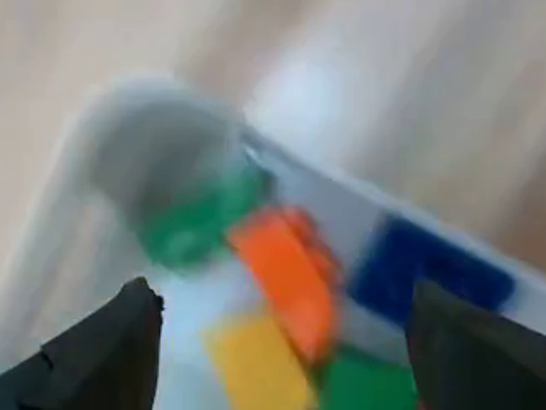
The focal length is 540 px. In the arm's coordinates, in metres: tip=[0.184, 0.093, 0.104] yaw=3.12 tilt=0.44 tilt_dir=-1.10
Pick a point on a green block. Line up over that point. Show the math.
Green block: pixel (368, 392)
Where the gripper would land: (308, 282)
Offset right in the image: about 0.019 m
Offset up in the image: about -0.039 m
Image right, in the arm's axes = (cos(yaw), sin(yaw)) = (cos(3.12), sin(3.12)) = (-1.000, 0.022)
Image up, in the arm's axes = (-sin(yaw), cos(yaw)) = (-0.022, -1.000)
Move = offset right * image right + offset up * image up = 0.019 * (-1.000, 0.022) + (-0.039) * (-0.022, -1.000) = (-0.018, 0.039) m
New position = tip + move = (0.184, 0.093) + (-0.018, 0.039) = (0.166, 0.132) m
Length of the move = sqrt((-0.018)^2 + 0.039^2) = 0.043 m
Lined up before moving (within 0.02 m)? 0.043 >= 0.02, so no
